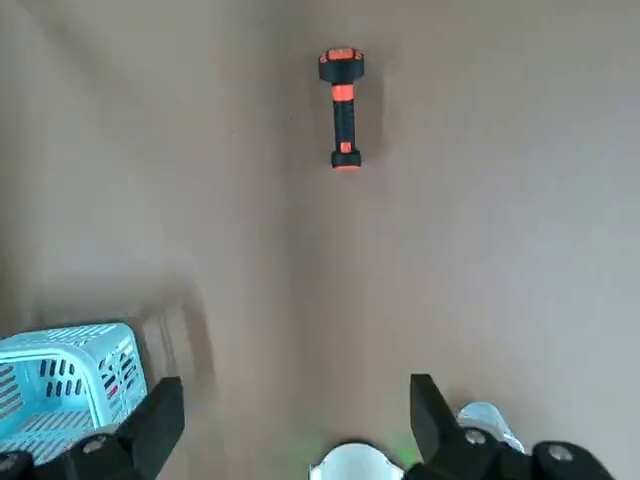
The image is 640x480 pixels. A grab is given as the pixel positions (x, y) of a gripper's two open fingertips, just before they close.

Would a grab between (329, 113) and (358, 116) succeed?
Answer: Yes

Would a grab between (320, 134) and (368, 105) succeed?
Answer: Yes

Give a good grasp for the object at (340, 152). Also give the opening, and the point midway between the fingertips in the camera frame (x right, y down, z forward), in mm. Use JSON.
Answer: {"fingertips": [[327, 111], [360, 110]], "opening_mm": 51, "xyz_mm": [35, -206, 610]}

